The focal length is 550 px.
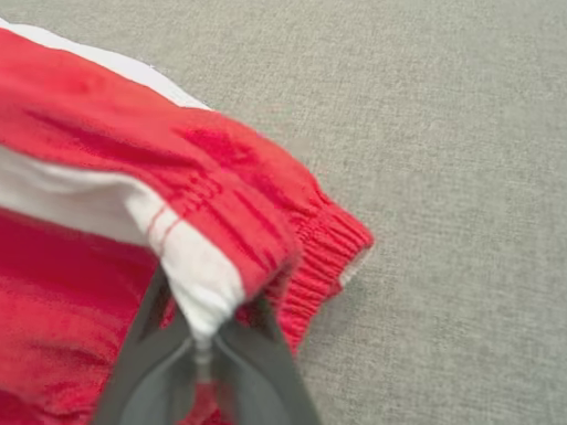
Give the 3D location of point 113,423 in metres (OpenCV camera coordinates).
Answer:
(-0.020, 0.026, 0.063)

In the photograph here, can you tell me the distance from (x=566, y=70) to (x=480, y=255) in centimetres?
14.4

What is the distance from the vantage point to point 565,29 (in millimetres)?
341

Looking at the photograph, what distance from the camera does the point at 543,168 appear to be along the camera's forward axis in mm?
250

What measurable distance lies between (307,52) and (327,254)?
0.171 metres

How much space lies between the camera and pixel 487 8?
360 millimetres

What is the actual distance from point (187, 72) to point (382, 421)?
20.4 centimetres

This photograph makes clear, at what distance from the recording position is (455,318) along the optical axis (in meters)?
0.199

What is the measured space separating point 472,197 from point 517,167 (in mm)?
29

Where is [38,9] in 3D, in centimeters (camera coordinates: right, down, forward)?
(-16.9, -14.2, 35.5)

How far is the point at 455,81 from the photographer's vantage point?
0.963 feet

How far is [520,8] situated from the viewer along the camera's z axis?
36.4 centimetres

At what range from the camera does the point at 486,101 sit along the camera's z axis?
0.928 feet

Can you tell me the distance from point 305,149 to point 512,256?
93 mm

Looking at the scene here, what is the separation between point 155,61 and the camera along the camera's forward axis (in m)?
0.304

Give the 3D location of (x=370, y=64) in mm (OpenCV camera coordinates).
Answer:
(45, -79, 303)

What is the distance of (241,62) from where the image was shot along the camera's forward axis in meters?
0.304
